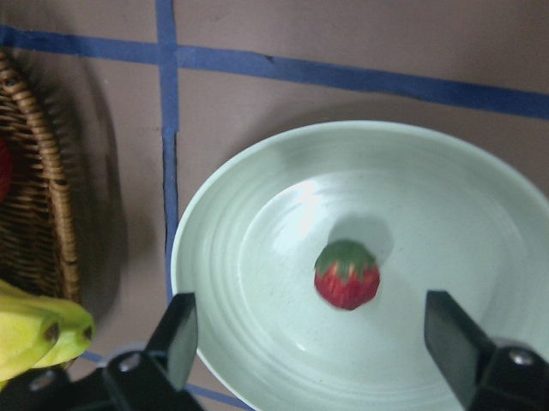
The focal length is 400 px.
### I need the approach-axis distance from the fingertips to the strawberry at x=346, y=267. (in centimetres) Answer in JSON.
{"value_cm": 3.5}

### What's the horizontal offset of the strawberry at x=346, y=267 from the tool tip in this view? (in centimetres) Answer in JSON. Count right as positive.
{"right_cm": 1.9}

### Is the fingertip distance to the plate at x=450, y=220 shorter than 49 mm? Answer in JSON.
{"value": false}

